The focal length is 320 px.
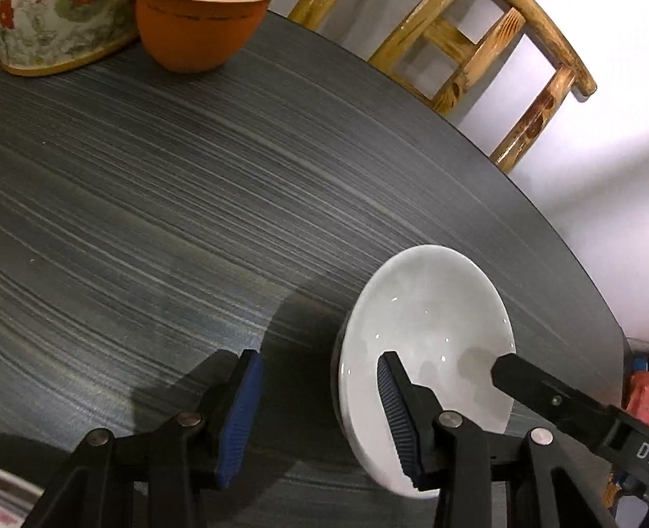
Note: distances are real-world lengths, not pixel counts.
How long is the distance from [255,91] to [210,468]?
0.622 feet

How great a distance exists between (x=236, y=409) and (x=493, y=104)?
1.747 feet

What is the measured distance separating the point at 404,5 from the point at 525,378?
17.45 inches

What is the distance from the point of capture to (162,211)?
126 mm

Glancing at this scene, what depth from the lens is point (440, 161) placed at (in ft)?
0.78

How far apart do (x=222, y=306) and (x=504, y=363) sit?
0.14 meters

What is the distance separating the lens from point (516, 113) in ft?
1.32

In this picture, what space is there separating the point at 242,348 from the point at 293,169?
97 mm

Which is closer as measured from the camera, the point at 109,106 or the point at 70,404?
the point at 70,404

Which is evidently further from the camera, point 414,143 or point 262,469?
point 414,143

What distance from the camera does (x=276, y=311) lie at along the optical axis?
0.14m

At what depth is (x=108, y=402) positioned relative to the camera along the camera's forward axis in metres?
0.09

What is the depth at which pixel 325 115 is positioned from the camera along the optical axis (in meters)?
0.19

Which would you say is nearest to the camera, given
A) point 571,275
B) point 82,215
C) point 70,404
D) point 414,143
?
point 70,404

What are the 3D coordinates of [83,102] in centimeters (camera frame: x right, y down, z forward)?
(-12.8, -8.8, 11.5)

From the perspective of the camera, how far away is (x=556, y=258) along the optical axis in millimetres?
329

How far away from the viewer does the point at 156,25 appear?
97 mm

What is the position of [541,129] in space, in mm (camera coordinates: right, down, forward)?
(294, -184, 326)

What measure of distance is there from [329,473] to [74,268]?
0.479ft

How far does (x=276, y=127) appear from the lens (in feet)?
0.55

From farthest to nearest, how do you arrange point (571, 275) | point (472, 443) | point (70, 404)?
point (571, 275), point (70, 404), point (472, 443)

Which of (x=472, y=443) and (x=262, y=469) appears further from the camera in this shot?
(x=262, y=469)

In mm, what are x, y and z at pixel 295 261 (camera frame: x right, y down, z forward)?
(-14, -1, 151)
